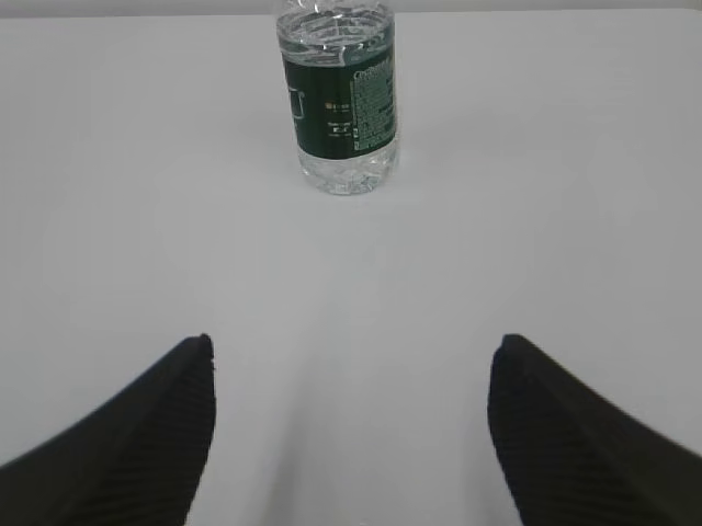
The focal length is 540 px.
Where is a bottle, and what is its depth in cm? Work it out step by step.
Location: (338, 104)
Opposite edges: (290, 98), (395, 95)
Span in the image = sqrt((395 - 290)^2 + (98 - 95)^2) = 105 px
True span ≈ 5.6 cm
Distance = focal length * true span / span in the image = 540 * 5.6 / 105 = 28.8 cm
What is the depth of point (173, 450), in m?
0.09
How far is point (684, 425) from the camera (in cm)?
19.8
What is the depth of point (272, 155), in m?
0.35
